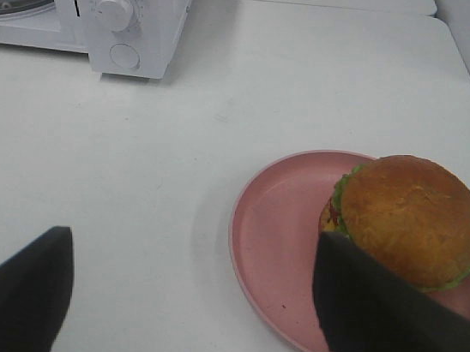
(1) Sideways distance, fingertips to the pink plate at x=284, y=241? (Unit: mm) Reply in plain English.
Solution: For the fingers to line up with the pink plate at x=284, y=241, the hand should shift 83 millimeters to the right.
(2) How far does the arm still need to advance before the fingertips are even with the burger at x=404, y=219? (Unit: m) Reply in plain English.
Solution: Along the tool axis, the burger at x=404, y=219 sits beyond the tool tip by 0.169 meters.
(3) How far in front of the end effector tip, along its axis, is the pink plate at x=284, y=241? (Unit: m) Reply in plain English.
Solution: Along where the gripper points, the separation between its tips and the pink plate at x=284, y=241 is 0.235 meters.
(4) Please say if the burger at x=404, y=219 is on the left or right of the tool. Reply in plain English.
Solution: From the hand's current position, the burger at x=404, y=219 is to the right.
